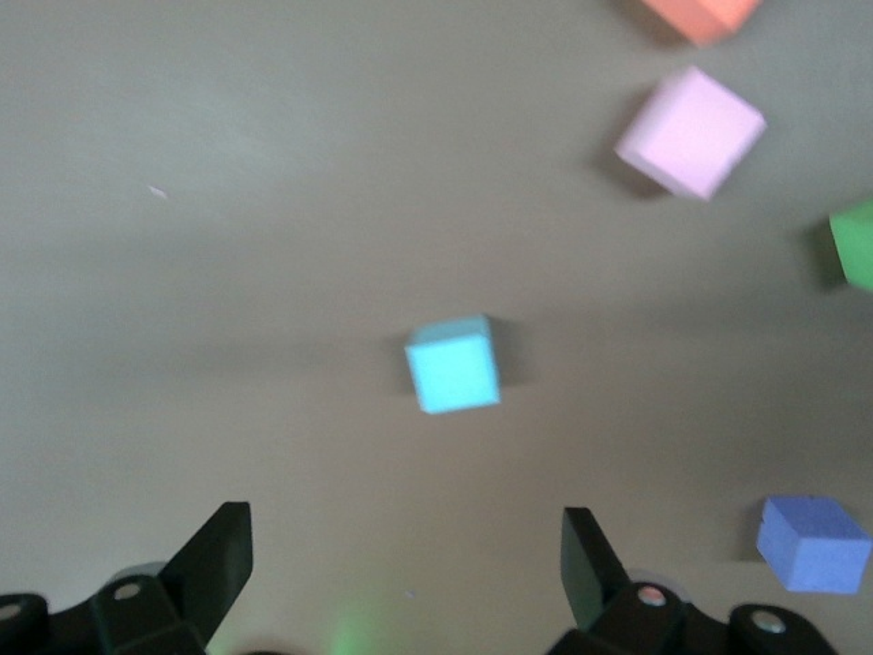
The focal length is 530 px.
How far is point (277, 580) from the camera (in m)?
0.589
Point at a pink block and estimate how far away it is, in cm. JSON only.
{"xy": [696, 128], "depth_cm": 35.4}
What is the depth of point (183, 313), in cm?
49.3
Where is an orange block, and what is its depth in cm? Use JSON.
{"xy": [704, 21], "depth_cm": 35.2}
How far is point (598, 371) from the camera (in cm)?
47.9
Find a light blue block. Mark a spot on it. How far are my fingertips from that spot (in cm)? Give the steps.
Where the fingertips would meet: at (407, 533), depth ~ 16.4 cm
Light blue block: at (450, 354), depth ~ 42.2 cm
Ahead = object depth - fingertip depth = 42.2 - 16.4 = 25.8 cm
Right of the fingertips ~ 1.8 cm
Down from the fingertips ~ -4.6 cm
Distance = sqrt(ahead**2 + right**2 + down**2) = sqrt(25.8**2 + 1.8**2 + (-4.6)**2) = 26.3 cm
